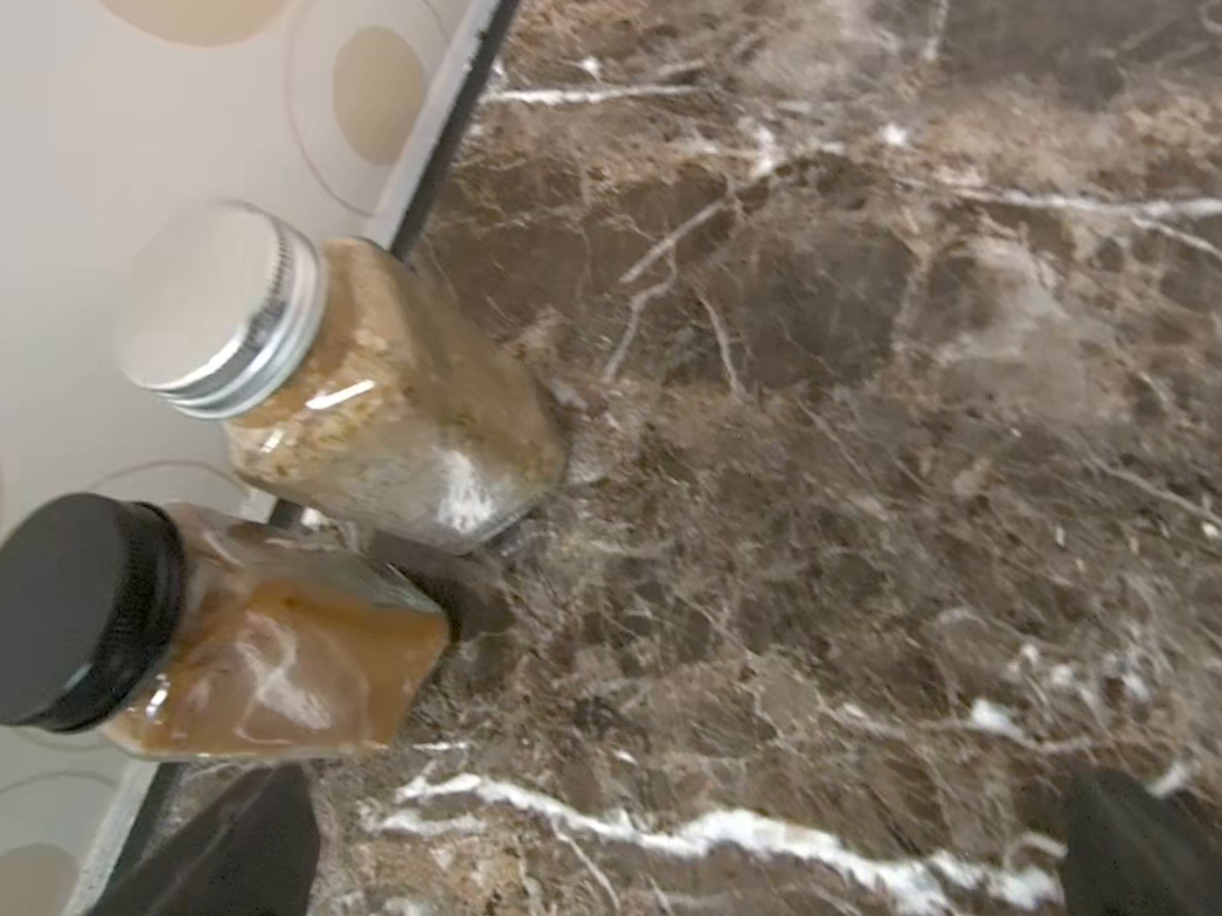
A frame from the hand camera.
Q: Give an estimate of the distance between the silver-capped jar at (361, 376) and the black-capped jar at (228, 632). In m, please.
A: Approximately 0.059 m.
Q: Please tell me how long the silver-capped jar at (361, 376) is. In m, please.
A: About 0.120 m, I think.
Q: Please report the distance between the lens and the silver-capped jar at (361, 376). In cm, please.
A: Somewhere near 17.4 cm.
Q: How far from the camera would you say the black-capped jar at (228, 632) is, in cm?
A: Roughly 17.1 cm from the viewpoint.
